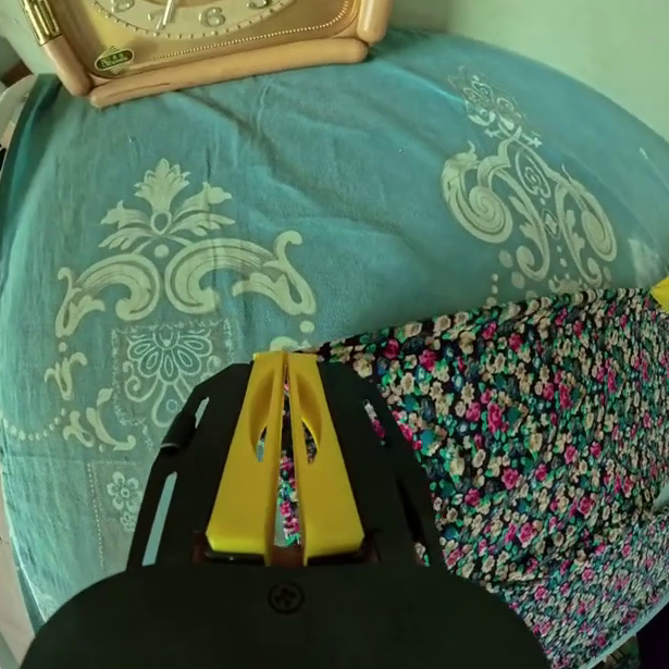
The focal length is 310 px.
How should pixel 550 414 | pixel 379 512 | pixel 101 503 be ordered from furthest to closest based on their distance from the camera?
pixel 550 414 → pixel 101 503 → pixel 379 512

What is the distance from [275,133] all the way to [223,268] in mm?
164

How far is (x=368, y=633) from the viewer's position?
0.123 ft

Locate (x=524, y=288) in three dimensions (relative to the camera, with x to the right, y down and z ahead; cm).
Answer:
(19.6, -5.0, 28.5)

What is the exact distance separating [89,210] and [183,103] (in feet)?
0.569

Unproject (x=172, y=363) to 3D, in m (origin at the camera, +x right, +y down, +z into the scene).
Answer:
(-0.141, 0.024, 0.241)

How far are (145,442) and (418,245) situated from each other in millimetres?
308

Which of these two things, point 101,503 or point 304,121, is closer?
point 101,503

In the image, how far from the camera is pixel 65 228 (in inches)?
9.85

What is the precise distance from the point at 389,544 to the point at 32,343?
14.97 inches

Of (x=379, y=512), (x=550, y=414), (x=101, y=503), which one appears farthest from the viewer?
(x=550, y=414)

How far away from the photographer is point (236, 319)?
253 millimetres

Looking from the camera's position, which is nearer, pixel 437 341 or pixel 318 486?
pixel 318 486

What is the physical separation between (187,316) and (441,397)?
234 millimetres

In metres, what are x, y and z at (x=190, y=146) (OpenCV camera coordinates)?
(-0.148, -0.212, 0.278)

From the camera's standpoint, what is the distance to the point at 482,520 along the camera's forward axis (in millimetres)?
242

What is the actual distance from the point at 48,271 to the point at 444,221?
425mm

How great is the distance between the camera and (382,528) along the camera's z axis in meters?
0.062

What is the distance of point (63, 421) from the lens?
0.714 feet

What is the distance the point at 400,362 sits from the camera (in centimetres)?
25.8

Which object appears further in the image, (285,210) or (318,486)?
(285,210)

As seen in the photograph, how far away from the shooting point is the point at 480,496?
245mm

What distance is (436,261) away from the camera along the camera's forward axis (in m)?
0.278
